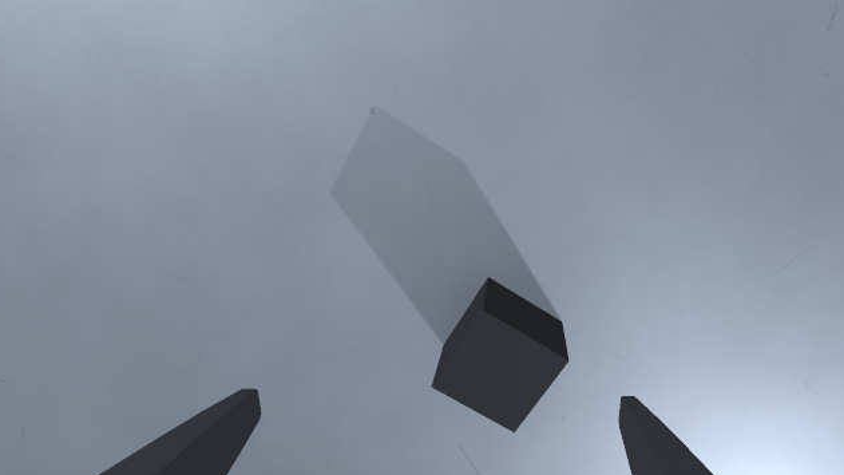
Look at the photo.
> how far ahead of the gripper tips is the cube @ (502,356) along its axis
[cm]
3 centimetres.
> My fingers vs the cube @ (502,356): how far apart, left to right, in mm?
Right by 14 millimetres.
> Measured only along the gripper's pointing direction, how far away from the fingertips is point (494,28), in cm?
6 centimetres.
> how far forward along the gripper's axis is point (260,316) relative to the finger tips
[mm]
62 millimetres.
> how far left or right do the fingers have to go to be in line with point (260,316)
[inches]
Left by 3 inches.
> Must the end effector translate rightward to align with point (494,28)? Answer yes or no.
Yes.
